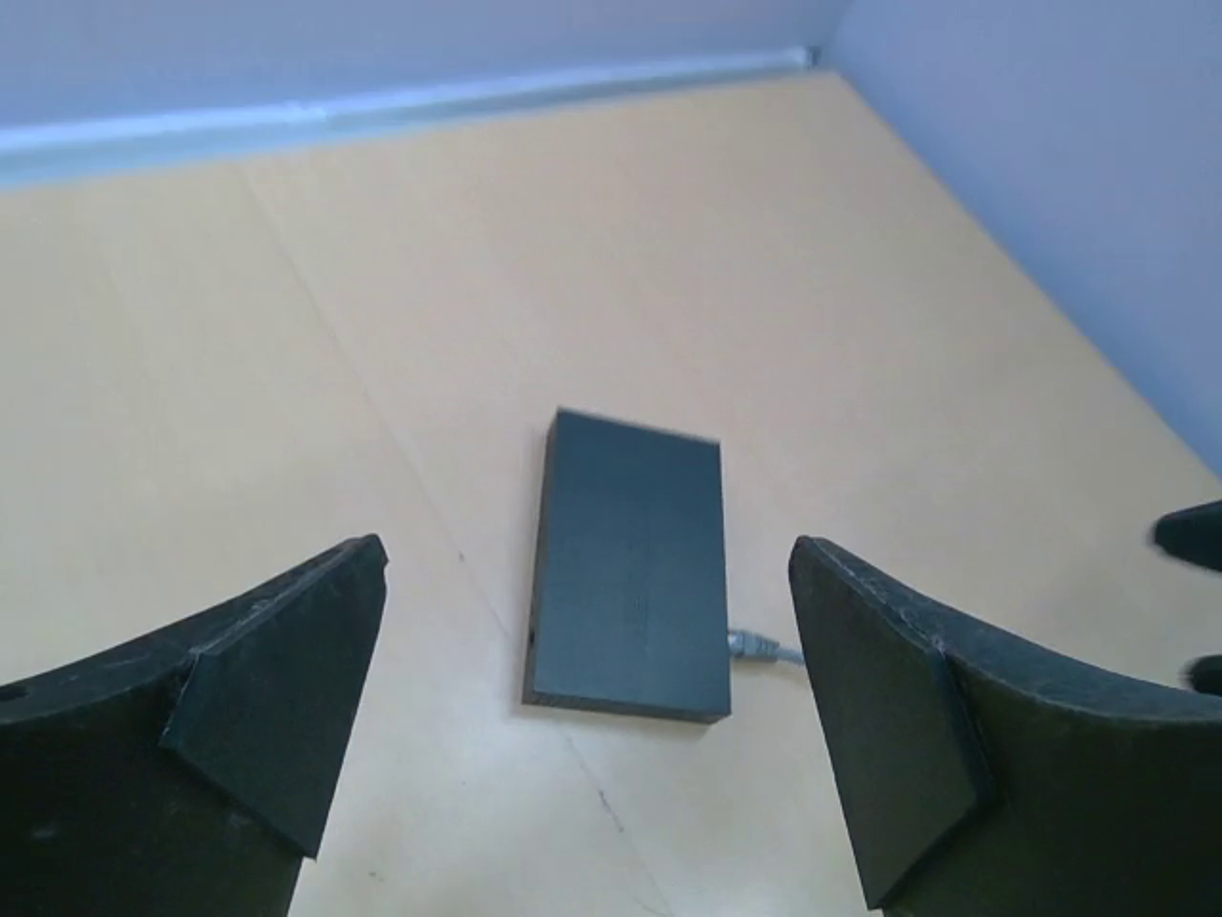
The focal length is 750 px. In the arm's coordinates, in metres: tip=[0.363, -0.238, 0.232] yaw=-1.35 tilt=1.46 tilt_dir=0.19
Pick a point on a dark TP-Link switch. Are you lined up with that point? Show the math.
Dark TP-Link switch: pixel (625, 639)
Spot straight below the gripper: (451, 767)
Gap right in the image ≈ 0.074 m
Gap up in the image ≈ 0.059 m
Image right, in the arm's axes = (cos(yaw), sin(yaw)) = (cos(-1.35), sin(-1.35)) = (0.219, -0.976)
Image up, in the arm's axes = (-sin(yaw), cos(yaw)) = (0.976, 0.219)
Move = gap right × image right + gap up × image up = 0.074 × (0.219, -0.976) + 0.059 × (0.976, 0.219) = (0.074, -0.059) m
New position = tip + move = (0.363, -0.238) + (0.074, -0.059) = (0.437, -0.297) m
Distance to move = √(0.074² + (-0.059)²) = 0.095 m
Lined up (within 0.02 m)? 0.095 ≥ 0.02, so no
